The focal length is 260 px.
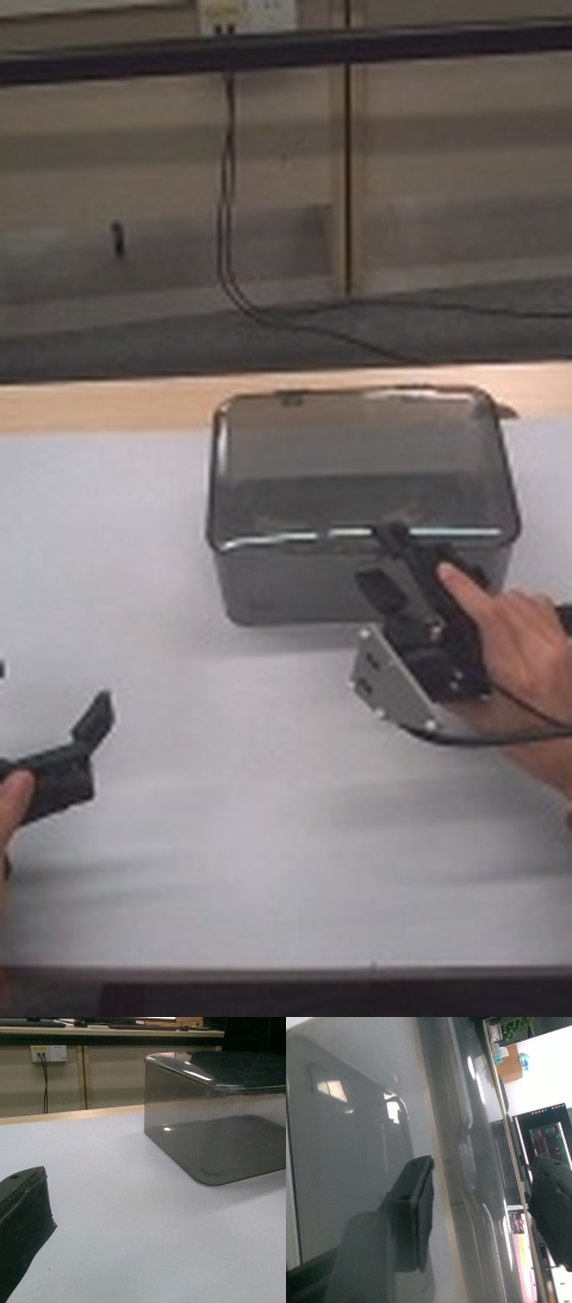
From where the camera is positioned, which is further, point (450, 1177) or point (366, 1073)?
point (366, 1073)

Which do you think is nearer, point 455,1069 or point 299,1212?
point 455,1069

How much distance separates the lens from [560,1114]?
1594 mm

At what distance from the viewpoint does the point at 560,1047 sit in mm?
3545

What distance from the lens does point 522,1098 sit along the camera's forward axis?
369.4 cm

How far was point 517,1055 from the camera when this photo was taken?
134.47 inches

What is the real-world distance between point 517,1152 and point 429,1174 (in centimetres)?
170.5

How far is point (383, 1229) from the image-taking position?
66 mm

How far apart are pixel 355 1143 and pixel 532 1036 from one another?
13.783 ft

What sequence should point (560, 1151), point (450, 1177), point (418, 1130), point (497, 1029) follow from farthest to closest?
point (497, 1029) → point (560, 1151) → point (418, 1130) → point (450, 1177)

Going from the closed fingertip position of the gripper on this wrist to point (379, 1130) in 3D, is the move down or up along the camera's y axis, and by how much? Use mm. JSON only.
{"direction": "up", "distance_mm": 33}

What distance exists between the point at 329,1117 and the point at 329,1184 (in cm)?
4.8

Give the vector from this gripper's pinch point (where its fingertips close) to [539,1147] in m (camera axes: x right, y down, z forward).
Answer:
(0.704, -0.089, 1.520)

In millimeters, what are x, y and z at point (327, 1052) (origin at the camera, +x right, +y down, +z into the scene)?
(-75, -80, 202)

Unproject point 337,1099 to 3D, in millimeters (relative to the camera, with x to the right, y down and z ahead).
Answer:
(-67, -45, 201)

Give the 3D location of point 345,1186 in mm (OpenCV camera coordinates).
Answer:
(-57, 18, 186)

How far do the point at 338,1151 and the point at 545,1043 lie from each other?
420.0 cm

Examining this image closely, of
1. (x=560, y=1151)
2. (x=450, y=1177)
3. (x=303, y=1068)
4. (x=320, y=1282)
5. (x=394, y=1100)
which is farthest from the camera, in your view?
(x=560, y=1151)

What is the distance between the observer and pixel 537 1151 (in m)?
1.631

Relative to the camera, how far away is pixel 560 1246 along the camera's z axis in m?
0.071

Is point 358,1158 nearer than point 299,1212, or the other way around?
point 299,1212

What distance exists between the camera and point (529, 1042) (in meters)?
3.654

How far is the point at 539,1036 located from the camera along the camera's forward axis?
3.612 metres

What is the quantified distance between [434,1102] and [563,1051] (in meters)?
4.245

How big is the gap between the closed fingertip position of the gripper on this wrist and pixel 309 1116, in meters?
0.118

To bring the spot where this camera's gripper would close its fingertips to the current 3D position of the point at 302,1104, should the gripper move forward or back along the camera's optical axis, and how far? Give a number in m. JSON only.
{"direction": "forward", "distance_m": 0.056}

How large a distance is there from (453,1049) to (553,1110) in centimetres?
173.5
